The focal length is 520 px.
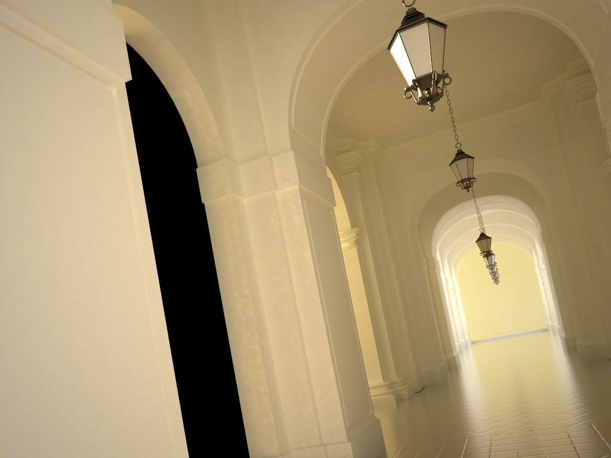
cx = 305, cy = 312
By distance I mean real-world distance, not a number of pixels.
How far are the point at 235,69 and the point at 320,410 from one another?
14.4 ft

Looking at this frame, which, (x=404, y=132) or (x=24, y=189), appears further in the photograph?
(x=404, y=132)

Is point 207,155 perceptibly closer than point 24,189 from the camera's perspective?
No

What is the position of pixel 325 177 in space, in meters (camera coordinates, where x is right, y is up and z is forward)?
(0.29, 1.93, 7.48)

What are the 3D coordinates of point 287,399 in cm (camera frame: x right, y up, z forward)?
(-22, -105, 633)

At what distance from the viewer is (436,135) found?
45.6ft

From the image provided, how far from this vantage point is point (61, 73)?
2944 mm

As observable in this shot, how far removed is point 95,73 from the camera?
3.22 metres

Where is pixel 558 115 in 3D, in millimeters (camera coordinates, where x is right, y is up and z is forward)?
(5960, 4633, 12325)

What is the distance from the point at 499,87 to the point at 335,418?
30.8 feet

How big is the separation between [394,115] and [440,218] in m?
6.91

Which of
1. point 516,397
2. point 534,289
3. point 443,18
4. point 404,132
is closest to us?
point 443,18

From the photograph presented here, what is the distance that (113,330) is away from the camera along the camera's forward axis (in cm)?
291

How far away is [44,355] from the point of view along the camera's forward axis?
8.06 feet

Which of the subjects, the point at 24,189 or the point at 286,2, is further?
the point at 286,2

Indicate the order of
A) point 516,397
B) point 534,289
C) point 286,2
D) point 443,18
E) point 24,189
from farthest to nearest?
1. point 534,289
2. point 516,397
3. point 443,18
4. point 286,2
5. point 24,189

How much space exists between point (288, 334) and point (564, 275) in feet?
34.1

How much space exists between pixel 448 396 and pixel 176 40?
8.78 m

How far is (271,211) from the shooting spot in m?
6.40

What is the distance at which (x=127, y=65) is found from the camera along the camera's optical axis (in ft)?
11.5

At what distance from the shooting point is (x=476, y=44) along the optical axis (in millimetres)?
9784

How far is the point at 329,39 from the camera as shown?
6594 mm

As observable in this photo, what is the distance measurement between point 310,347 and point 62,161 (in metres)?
3.96
